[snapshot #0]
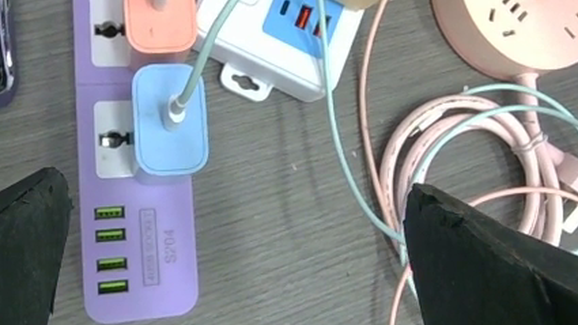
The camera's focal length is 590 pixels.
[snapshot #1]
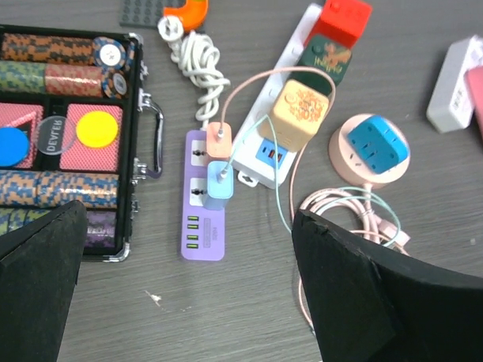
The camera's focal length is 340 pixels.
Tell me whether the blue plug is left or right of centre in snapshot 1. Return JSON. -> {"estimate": "right"}
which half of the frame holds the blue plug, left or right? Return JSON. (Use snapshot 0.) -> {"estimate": "left"}
